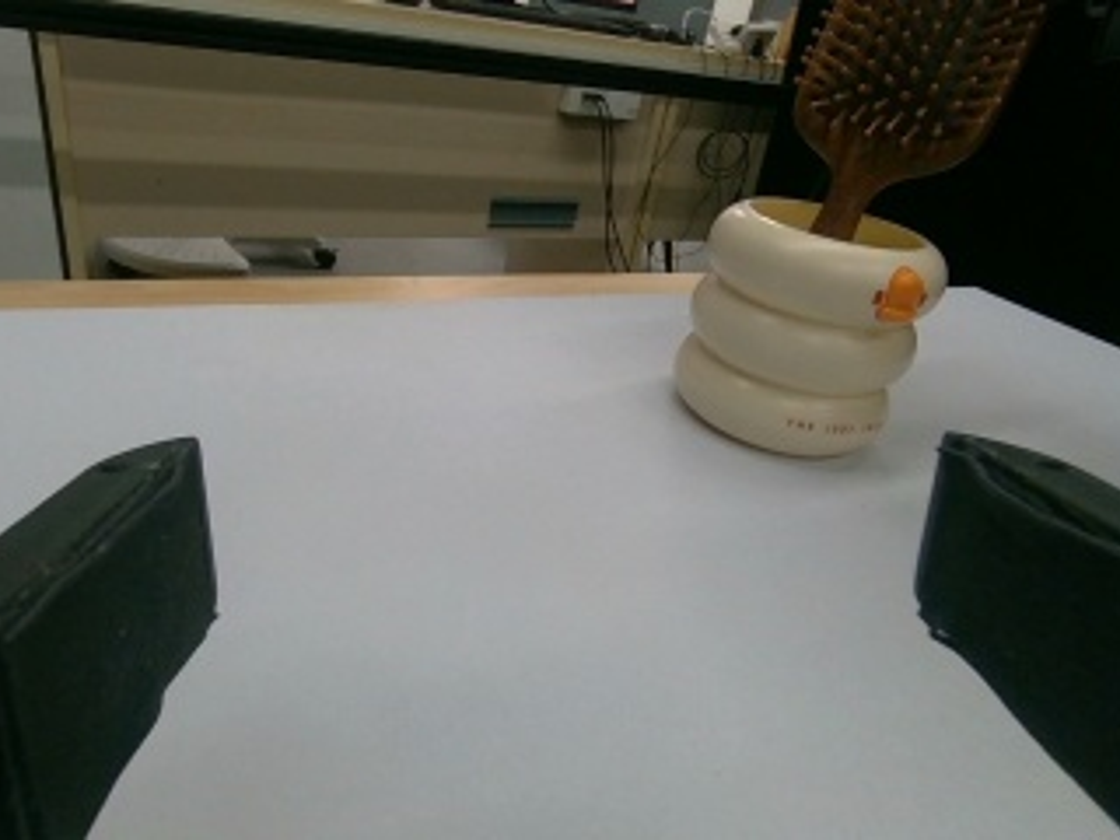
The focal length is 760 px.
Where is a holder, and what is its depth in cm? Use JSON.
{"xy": [803, 327], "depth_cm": 32.0}
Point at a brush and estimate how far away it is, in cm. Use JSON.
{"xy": [911, 82], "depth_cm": 31.7}
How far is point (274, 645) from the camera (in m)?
0.214
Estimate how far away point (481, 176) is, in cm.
154.1
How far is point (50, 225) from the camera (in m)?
1.247
